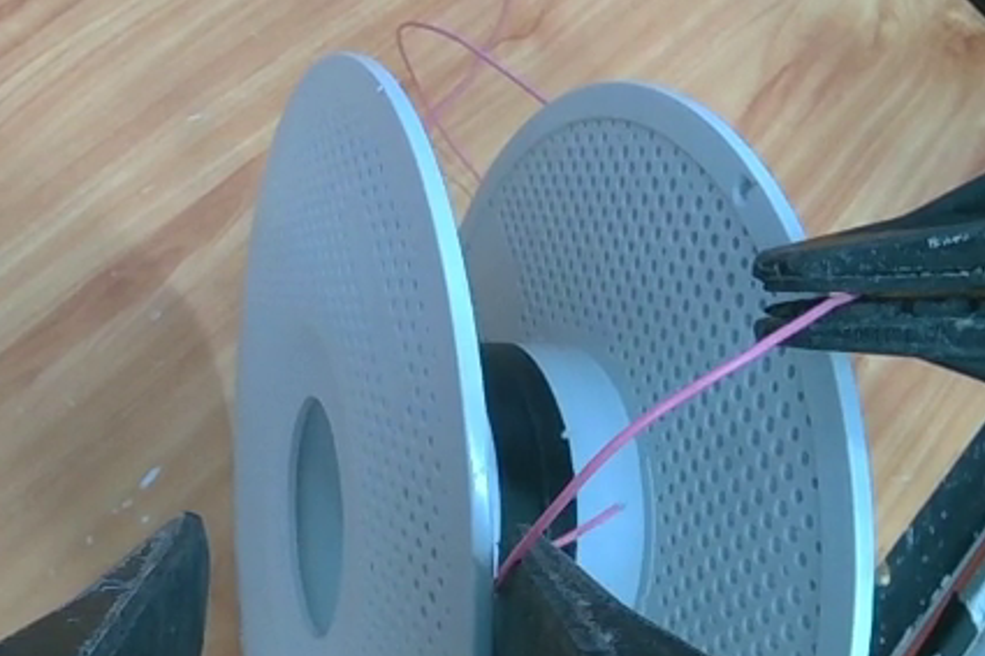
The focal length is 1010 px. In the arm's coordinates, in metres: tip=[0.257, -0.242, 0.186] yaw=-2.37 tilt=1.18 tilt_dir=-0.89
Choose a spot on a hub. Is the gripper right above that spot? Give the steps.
Hub: at (529, 429)
Where the gripper would land: (237, 616)
Offset right in the image ≈ 0.046 m
Offset up in the image ≈ 0.032 m
Image right, in the arm's axes = (cos(yaw), sin(yaw)) = (cos(-2.37), sin(-2.37)) = (-0.717, -0.697)
Image up, in the arm's axes = (-sin(yaw), cos(yaw)) = (0.697, -0.717)
Move = offset right × image right + offset up × image up = 0.046 × (-0.717, -0.697) + 0.032 × (0.697, -0.717) = (-0.011, -0.055) m
Target = tip + move = (0.257, -0.242) + (-0.011, -0.055) = (0.246, -0.297) m
Distance to move = √((-0.011)² + (-0.055)²) = 0.056 m
Lined up (within 0.02 m)? 0.056 ≥ 0.02, so no
